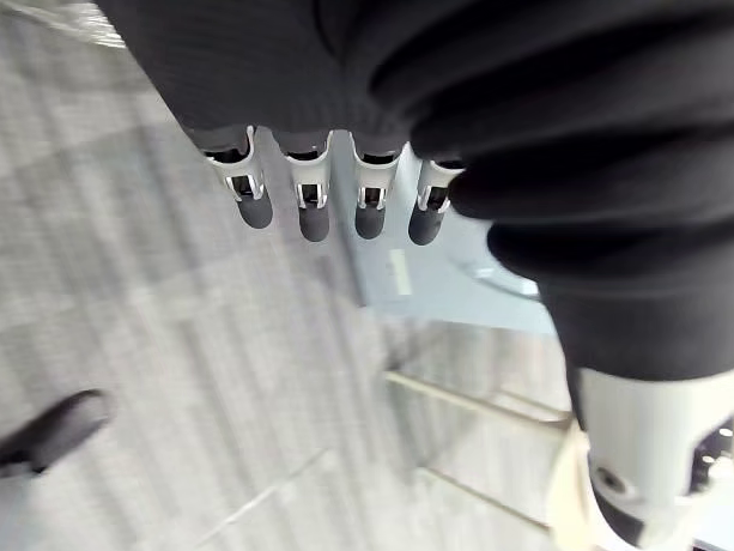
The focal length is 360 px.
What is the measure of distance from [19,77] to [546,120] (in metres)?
0.626

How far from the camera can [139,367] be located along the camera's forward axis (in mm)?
547

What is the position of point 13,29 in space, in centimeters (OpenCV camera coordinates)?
(-41.9, -29.2, 44.0)

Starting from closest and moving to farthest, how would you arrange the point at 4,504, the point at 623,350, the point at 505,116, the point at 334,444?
1. the point at 505,116
2. the point at 623,350
3. the point at 4,504
4. the point at 334,444

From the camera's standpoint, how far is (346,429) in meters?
0.818

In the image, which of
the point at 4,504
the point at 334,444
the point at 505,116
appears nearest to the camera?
the point at 505,116

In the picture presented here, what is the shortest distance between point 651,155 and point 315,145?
0.095m

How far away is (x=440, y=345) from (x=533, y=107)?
982 millimetres

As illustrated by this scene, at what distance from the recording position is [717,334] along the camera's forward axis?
0.082 meters

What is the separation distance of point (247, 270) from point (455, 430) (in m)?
0.805

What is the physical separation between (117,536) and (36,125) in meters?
0.582

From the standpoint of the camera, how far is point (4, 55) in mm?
437

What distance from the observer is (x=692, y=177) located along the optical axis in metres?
0.060

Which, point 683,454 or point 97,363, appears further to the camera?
point 97,363

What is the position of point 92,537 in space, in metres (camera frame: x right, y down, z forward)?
(-0.395, 0.377, 0.517)

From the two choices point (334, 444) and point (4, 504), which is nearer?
point (4, 504)

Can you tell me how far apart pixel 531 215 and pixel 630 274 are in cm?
2.4

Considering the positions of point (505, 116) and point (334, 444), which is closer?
point (505, 116)

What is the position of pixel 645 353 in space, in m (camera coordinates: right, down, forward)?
(0.072, 0.020, 0.092)

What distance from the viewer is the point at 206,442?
62.1 centimetres

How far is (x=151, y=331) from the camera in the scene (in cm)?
55.5

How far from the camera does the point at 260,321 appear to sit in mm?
667

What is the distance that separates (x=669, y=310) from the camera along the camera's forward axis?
0.267 ft
